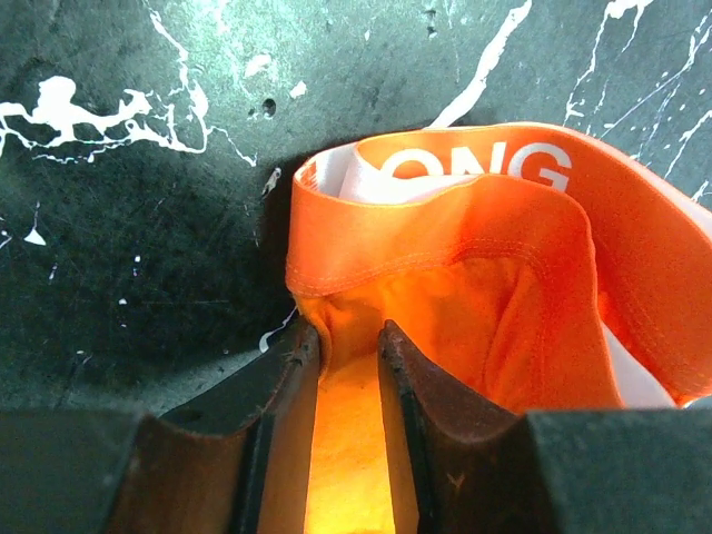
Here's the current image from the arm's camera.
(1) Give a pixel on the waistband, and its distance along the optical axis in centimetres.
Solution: <492, 167>, 14.1 centimetres
